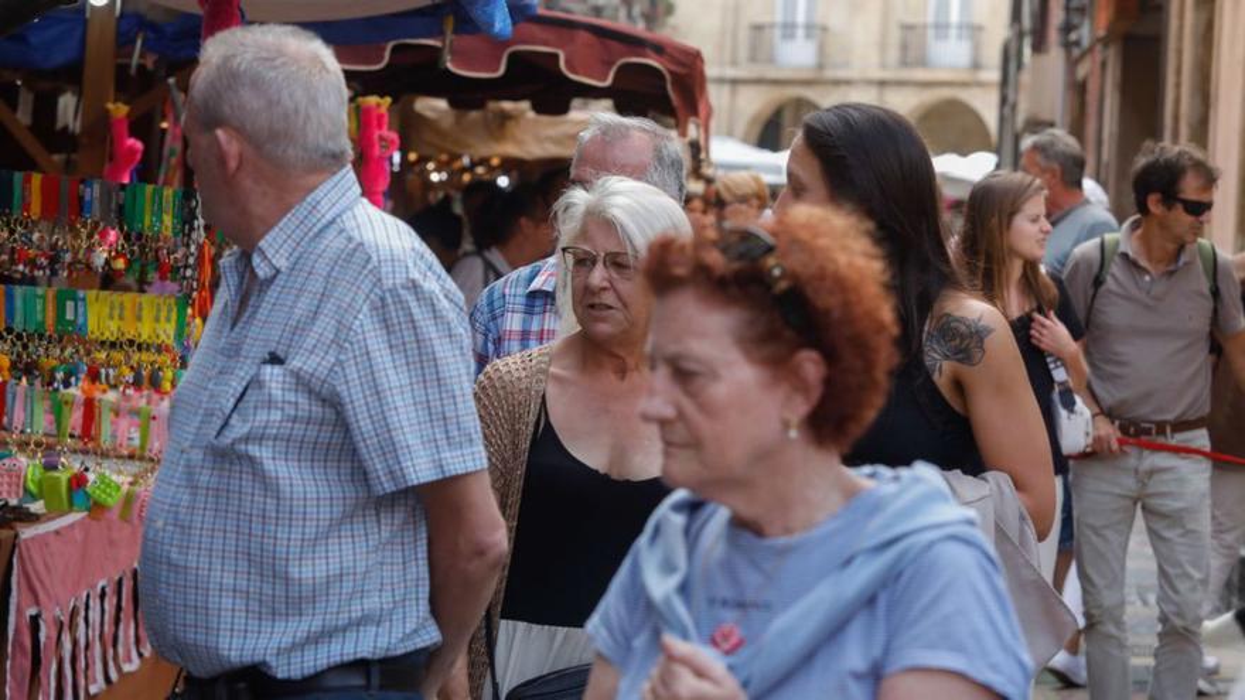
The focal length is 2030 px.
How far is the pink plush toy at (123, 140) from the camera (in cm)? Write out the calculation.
Endpoints: (126, 104), (121, 184)
Physical size ≈ 27.6 cm
Size in pixels = √((126 − 121)² + (184 − 104)²) = 80 px
Depth = focal length × physical size / size in pixels = 2030 × 27.6 / 80 = 700.4 cm
